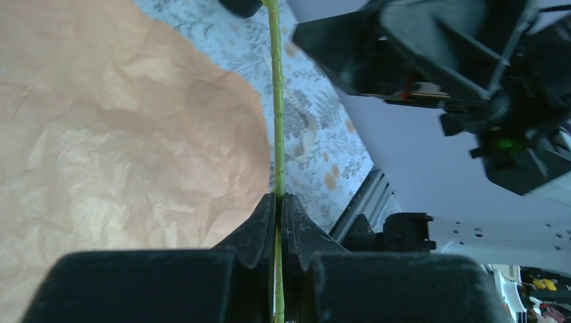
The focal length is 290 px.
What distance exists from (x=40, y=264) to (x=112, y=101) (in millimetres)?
168

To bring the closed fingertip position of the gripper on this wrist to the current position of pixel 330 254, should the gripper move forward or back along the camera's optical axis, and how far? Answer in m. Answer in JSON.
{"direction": "back", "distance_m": 0.116}

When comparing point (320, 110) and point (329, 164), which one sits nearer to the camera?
point (329, 164)

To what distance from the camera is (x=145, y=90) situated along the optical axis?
0.341 meters

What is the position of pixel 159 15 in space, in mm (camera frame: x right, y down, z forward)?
(-179, -209, 403)

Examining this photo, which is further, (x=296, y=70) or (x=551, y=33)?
(x=296, y=70)

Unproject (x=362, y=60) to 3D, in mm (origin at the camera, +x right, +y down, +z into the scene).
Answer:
(60, -82, 231)

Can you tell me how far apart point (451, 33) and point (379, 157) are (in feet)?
2.136

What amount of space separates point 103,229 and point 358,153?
580mm

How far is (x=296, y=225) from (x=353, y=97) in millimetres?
698

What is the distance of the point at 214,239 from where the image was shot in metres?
0.316

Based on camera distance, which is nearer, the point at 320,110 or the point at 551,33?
the point at 551,33

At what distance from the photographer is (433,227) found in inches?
17.29

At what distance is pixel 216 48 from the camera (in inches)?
18.40

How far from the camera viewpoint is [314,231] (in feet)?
0.302

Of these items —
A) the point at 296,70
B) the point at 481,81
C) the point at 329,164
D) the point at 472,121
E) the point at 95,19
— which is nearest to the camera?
the point at 481,81

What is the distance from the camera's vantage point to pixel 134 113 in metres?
0.319

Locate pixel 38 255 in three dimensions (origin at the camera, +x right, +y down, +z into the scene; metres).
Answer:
(-0.195, 0.072, 0.224)

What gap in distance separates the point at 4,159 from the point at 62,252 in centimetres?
8.7

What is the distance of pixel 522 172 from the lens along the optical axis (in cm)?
26.5

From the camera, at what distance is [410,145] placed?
730 mm

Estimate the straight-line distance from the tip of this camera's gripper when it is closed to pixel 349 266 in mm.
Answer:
118

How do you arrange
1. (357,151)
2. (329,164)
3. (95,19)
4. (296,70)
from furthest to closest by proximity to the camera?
1. (357,151)
2. (296,70)
3. (329,164)
4. (95,19)

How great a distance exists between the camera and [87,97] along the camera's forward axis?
0.289m

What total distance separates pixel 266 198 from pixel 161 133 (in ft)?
0.808

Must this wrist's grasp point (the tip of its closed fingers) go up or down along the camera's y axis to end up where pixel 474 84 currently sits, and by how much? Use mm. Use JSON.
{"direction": "up", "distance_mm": 62}

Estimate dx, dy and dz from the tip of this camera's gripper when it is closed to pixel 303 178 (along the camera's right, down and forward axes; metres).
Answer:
(0.031, 0.008, 0.369)
